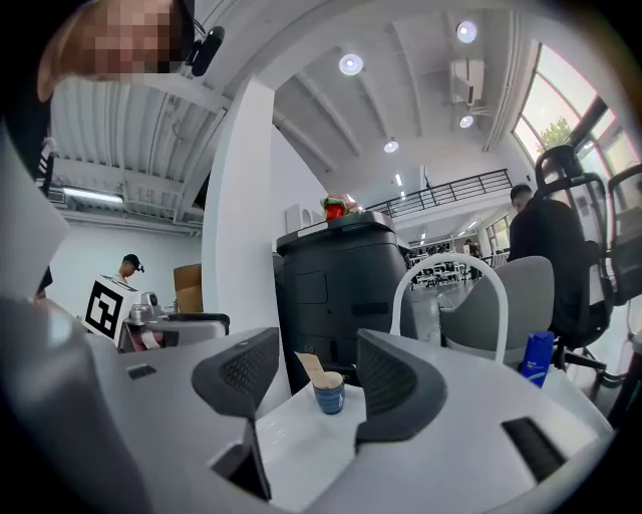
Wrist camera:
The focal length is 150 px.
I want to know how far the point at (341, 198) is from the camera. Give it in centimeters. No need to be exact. 55 centimeters.
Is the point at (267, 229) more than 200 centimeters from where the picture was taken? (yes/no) No.
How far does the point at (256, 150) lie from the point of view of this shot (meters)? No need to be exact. 0.66 meters.
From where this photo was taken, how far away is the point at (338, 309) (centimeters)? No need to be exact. 52 centimeters.
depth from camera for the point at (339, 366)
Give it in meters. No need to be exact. 0.49 meters.
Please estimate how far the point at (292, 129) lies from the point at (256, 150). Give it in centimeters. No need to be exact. 486 centimeters.
